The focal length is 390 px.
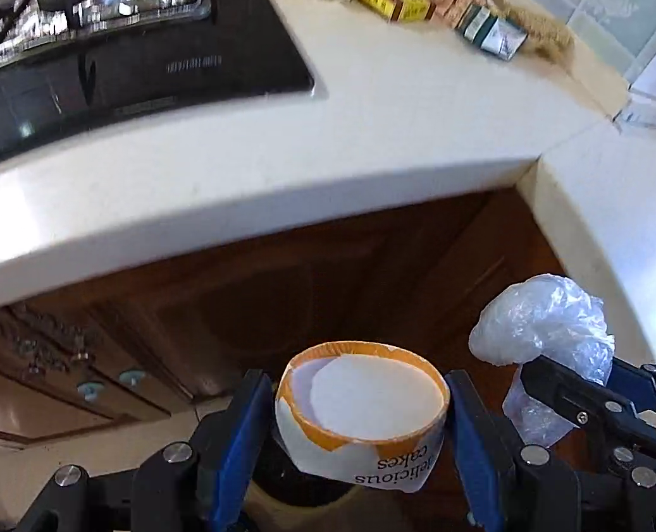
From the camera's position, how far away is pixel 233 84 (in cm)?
22.2

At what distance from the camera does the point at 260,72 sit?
23.2 centimetres

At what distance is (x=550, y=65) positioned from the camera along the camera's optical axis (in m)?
0.358

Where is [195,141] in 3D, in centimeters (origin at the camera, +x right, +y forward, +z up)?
(-7.4, 20.1, 6.9)

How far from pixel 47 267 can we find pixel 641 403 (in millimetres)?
295

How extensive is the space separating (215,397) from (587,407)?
0.768 m

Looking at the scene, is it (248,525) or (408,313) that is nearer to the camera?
(408,313)

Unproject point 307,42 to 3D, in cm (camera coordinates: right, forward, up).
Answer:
(-1.8, 27.0, 17.5)

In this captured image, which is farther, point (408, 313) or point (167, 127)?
point (408, 313)

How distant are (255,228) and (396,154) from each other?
93mm

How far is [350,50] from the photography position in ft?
0.897

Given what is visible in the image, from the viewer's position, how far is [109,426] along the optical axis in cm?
71.9

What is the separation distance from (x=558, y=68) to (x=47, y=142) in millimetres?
499

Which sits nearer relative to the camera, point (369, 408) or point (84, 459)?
point (369, 408)

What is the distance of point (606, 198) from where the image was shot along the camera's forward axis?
0.252 metres

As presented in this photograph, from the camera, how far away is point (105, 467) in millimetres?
697

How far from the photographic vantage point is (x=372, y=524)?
74.8 centimetres
